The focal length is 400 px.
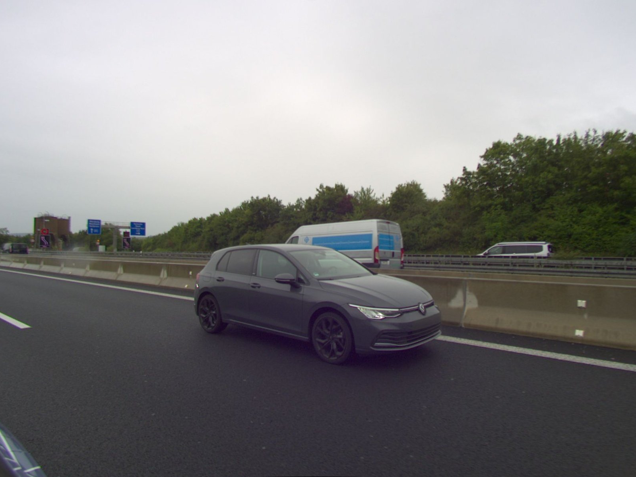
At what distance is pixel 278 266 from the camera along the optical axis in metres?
7.49

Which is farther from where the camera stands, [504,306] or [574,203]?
[574,203]

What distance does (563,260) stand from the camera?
1929cm

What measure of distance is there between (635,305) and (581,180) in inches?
1589

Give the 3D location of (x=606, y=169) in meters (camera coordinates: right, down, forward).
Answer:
(28.07, -6.53, 38.75)

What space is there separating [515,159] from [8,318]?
4713cm

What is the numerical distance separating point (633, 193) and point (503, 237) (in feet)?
38.5

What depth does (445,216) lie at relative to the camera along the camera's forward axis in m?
51.0

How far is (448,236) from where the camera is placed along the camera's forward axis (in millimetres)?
14486

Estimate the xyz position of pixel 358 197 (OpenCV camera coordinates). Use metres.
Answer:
(6.64, -6.40, 64.31)

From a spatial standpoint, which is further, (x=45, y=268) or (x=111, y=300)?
(x=45, y=268)

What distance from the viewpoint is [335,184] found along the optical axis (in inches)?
2763

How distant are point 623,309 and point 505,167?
48.2 metres

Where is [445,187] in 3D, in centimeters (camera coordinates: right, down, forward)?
(1888, -734, 5902)

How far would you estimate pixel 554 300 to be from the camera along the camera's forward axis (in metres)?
6.04

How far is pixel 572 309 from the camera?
589 cm

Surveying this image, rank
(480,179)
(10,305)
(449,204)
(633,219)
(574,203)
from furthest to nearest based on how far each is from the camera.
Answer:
(449,204), (480,179), (574,203), (633,219), (10,305)

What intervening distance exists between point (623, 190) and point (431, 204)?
20.9m

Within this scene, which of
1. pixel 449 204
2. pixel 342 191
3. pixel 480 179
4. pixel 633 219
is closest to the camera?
pixel 633 219

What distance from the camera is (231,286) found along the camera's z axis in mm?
6017

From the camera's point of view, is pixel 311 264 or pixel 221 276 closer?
pixel 221 276

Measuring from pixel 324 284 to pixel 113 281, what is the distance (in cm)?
1318

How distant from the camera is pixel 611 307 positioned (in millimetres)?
5608
